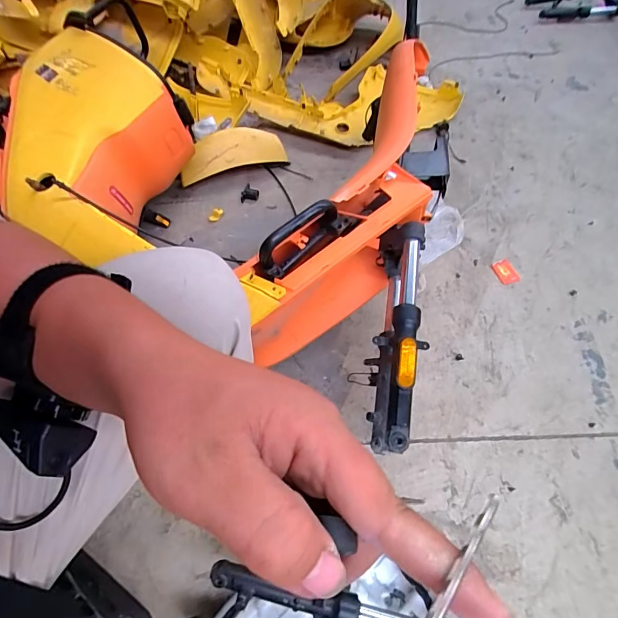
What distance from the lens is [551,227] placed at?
105.6cm

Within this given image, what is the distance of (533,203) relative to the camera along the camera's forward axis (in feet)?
3.64

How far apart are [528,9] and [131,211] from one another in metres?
2.03

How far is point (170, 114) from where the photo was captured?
2.752 ft

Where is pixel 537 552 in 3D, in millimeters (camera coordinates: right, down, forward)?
(375, 399, 654)

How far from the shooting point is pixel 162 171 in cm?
89.6

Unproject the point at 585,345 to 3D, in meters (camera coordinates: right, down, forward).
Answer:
(0.597, 0.080, 0.863)

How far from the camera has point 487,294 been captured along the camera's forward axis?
94.0 cm

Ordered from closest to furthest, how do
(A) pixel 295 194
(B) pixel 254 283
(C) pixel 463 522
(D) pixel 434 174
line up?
(B) pixel 254 283 → (C) pixel 463 522 → (D) pixel 434 174 → (A) pixel 295 194

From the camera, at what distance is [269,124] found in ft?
4.14

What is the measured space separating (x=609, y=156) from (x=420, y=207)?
1.00m

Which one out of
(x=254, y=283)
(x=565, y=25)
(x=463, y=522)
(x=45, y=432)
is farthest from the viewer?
(x=565, y=25)

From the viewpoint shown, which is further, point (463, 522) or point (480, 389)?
point (480, 389)

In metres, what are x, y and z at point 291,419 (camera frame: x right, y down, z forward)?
(-0.006, 0.039, 0.142)

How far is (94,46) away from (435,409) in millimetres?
998

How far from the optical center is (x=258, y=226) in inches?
40.75

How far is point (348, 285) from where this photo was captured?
0.81 meters

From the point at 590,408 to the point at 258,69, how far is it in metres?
1.49

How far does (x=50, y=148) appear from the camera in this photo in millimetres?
749

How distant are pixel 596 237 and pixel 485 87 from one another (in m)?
0.78

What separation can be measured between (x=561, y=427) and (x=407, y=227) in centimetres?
49.7

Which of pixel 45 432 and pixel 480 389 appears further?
pixel 480 389

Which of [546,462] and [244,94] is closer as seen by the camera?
[546,462]
